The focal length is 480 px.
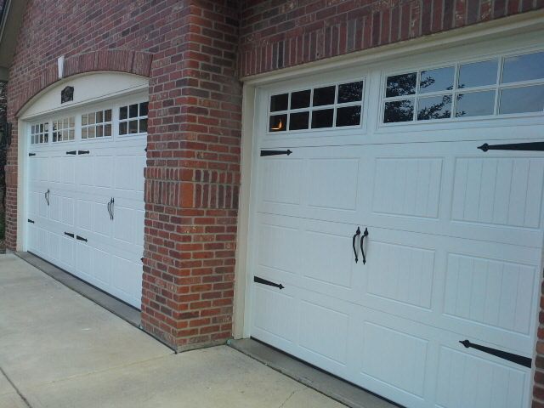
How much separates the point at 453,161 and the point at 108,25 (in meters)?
4.19

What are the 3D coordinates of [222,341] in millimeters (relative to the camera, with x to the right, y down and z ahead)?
(-459, 1266, 4398)

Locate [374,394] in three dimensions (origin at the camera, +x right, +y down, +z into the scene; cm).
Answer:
(73, 137, 342)

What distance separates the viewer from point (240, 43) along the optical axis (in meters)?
4.29

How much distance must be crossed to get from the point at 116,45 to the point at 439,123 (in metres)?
3.70

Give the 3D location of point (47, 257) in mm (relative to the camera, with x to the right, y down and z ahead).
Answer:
(-3679, 883, 7805)

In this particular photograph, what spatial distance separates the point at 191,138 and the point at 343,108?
132 centimetres

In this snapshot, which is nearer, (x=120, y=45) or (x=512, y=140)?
(x=512, y=140)

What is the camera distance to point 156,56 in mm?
4508

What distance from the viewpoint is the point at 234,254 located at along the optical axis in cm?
442

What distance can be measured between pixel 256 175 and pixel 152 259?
1278 millimetres

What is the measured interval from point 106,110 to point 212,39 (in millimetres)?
2460

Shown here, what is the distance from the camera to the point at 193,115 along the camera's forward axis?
4094mm

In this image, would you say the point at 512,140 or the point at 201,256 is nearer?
the point at 512,140

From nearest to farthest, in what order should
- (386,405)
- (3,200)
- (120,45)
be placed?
(386,405) < (120,45) < (3,200)

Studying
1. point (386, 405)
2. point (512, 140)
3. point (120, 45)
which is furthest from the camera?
point (120, 45)

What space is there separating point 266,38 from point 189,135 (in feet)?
3.42

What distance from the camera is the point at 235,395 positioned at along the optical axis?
340 cm

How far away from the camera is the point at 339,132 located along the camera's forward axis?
12.1ft

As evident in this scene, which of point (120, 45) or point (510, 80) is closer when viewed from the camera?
point (510, 80)

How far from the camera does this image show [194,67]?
409 cm

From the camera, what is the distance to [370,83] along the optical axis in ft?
11.4

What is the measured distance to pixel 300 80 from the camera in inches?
156
